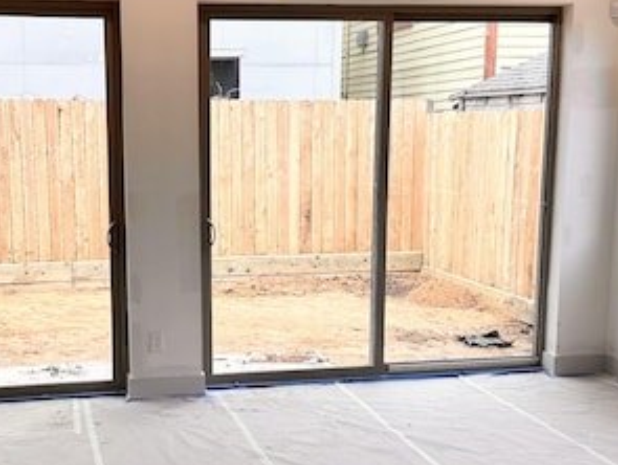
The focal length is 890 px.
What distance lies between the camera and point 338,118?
17.5 feet

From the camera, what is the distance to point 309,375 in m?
5.27

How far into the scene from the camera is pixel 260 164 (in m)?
5.23

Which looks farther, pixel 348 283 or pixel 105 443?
pixel 348 283

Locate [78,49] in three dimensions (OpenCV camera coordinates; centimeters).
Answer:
(-126, -100, 478)

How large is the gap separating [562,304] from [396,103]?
158 cm

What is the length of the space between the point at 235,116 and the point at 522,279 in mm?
2190

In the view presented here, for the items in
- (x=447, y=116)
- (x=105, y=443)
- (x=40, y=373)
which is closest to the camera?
(x=105, y=443)

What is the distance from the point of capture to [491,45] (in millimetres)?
5966

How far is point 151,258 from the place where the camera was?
4.81m

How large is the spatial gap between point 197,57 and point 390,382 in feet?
7.16

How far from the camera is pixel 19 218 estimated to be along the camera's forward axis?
188 inches

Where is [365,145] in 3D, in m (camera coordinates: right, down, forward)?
(0.32, -0.51, 5.33)

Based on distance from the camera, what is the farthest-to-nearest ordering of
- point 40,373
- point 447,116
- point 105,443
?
point 447,116, point 40,373, point 105,443

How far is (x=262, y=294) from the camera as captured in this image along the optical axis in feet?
17.7

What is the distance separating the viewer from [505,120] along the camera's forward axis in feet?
19.9

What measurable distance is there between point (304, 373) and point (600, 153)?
7.09 ft

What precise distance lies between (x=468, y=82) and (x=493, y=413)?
2.34 meters

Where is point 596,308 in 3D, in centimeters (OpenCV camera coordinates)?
(173, 47, 560)

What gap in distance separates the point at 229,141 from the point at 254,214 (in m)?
0.46

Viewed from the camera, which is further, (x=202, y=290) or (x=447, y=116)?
(x=447, y=116)

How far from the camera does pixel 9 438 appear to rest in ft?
13.6
